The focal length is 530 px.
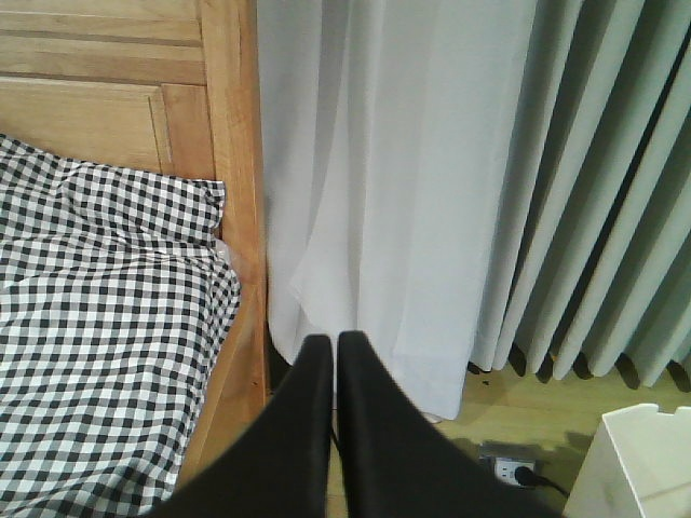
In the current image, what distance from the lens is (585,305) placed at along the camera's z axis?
1.162m

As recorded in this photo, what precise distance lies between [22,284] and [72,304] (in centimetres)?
6.9

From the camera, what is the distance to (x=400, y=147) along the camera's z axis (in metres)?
0.875

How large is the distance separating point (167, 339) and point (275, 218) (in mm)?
366

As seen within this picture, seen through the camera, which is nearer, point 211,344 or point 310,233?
point 211,344

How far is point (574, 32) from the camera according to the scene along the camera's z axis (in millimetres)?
894

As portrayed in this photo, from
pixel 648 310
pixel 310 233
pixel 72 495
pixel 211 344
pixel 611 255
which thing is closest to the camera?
pixel 72 495

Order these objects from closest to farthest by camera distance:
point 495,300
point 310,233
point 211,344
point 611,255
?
1. point 211,344
2. point 310,233
3. point 611,255
4. point 495,300

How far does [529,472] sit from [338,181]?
71.5 centimetres

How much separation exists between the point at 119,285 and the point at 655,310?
3.805 feet

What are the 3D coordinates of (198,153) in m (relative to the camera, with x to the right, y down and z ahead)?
(-0.210, -0.129, 0.833)

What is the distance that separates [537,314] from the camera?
1.258 metres

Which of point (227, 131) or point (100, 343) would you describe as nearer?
point (100, 343)

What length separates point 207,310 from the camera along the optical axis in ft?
2.367

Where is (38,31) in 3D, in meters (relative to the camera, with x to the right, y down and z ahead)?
(-0.404, -0.282, 0.739)

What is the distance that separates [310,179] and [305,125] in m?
0.097

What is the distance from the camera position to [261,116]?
0.895m

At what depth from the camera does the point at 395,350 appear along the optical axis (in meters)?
1.070

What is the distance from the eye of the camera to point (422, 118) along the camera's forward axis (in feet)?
2.860

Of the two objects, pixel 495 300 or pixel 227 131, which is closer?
pixel 227 131

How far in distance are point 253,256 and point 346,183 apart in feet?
0.669

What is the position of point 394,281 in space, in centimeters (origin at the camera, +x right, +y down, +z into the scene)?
(11.5, 8.3, 99.4)

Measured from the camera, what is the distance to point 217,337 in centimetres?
77.4
